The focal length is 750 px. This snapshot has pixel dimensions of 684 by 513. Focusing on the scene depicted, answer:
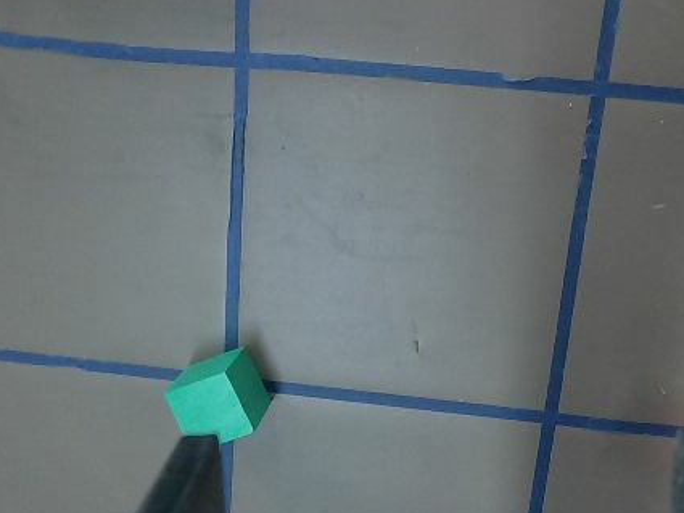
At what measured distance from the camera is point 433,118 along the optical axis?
1.665 ft

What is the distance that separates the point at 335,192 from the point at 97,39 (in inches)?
7.61

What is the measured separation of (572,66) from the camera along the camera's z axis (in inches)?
19.12

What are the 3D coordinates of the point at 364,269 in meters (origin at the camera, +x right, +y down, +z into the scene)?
(0.016, 0.009, 0.540)

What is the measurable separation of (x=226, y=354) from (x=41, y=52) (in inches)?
9.78

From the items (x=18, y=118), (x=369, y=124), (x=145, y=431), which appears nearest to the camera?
(x=369, y=124)

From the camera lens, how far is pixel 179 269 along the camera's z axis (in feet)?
1.84

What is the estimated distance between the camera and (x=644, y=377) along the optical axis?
1.728 feet

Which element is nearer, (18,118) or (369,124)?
(369,124)

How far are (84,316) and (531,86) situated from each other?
367mm

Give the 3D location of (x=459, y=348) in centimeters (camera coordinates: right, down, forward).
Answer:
(8.5, 6.7, 54.3)

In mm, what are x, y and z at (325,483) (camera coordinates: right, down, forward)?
(-12, 176, 585)

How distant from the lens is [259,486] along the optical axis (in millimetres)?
594

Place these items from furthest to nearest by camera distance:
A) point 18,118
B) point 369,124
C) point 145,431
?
point 145,431 > point 18,118 > point 369,124

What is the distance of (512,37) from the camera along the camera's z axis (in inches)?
19.18

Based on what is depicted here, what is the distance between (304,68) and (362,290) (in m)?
0.16

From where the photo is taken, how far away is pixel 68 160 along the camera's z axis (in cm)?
55.4

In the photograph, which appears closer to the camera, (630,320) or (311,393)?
(630,320)

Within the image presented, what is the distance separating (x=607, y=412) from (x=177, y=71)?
0.39 m

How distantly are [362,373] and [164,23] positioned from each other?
28.3 centimetres

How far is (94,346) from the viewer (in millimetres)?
587

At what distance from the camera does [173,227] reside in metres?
0.56
